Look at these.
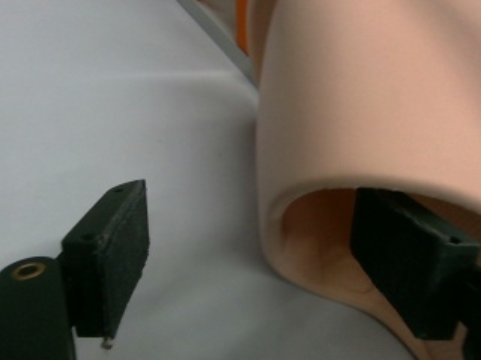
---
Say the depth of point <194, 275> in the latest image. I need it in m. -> 0.124
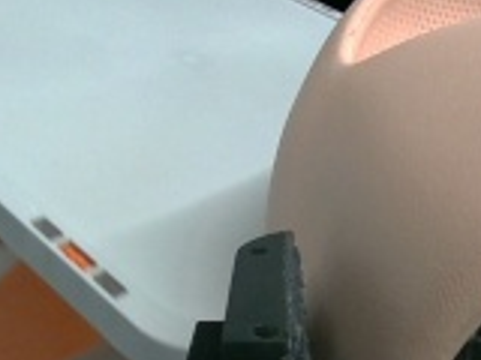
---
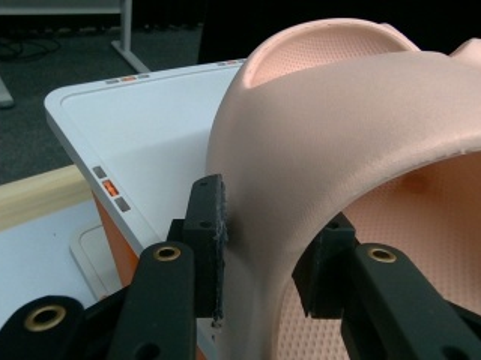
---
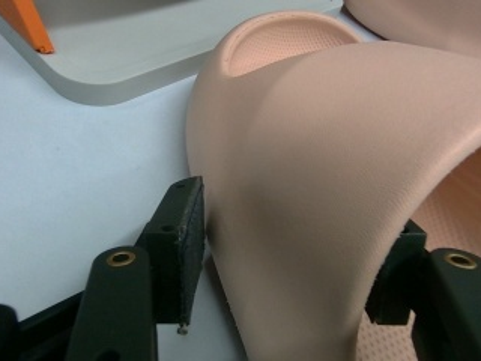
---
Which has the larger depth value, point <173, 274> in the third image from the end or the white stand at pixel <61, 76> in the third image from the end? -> white stand at pixel <61, 76> in the third image from the end
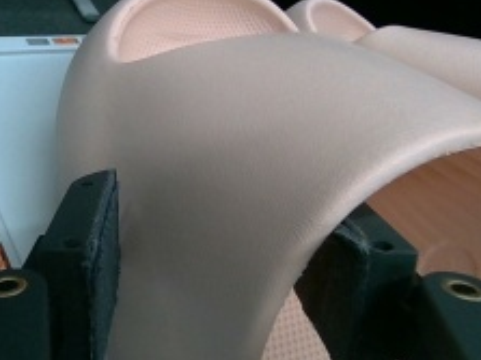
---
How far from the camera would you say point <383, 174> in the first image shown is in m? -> 0.073
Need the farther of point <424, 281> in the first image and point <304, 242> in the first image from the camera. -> point <304, 242> in the first image
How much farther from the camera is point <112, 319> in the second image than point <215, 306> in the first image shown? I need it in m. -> 0.042
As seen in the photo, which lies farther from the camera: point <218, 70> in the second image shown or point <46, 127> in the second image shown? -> point <218, 70> in the second image shown
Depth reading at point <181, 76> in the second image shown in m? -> 0.276
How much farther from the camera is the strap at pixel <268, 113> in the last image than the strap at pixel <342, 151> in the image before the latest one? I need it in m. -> 0.027
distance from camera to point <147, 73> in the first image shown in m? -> 0.201
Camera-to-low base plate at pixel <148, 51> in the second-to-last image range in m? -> 0.168
